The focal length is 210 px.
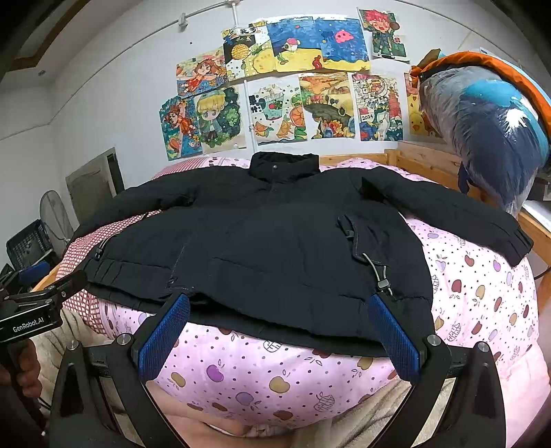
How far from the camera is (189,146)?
3.558 feet

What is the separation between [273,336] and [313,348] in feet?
0.119

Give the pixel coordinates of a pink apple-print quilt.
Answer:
(482, 293)

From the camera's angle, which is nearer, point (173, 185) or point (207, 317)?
point (207, 317)

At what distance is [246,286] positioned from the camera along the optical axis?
0.570ft

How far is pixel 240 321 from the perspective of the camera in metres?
0.178

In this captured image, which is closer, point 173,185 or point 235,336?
point 235,336

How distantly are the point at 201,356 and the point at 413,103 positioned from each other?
1.347 meters

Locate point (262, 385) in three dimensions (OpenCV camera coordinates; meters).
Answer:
(-0.014, 0.146, 0.164)

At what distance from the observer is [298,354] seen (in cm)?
16.7

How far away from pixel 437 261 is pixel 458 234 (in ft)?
0.258

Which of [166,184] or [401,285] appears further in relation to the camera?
[166,184]

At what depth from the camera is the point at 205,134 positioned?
1048 mm

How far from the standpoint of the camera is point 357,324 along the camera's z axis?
0.154 meters

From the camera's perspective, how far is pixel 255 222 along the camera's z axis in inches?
8.90

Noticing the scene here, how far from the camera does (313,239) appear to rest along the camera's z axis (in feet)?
0.669

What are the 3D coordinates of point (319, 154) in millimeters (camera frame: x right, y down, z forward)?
(222, -405, 1045)

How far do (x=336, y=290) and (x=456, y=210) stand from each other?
0.284 m
